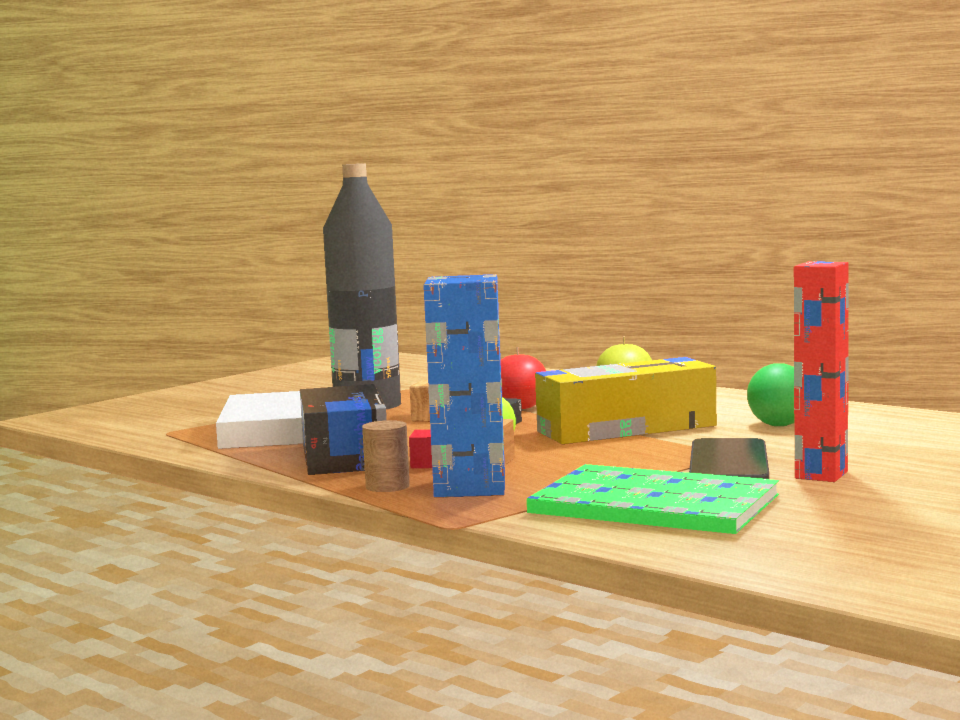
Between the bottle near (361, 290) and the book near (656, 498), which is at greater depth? bottle
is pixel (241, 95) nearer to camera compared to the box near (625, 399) No.
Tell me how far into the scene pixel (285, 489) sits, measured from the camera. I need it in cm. 137
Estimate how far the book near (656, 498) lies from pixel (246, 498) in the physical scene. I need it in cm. 45
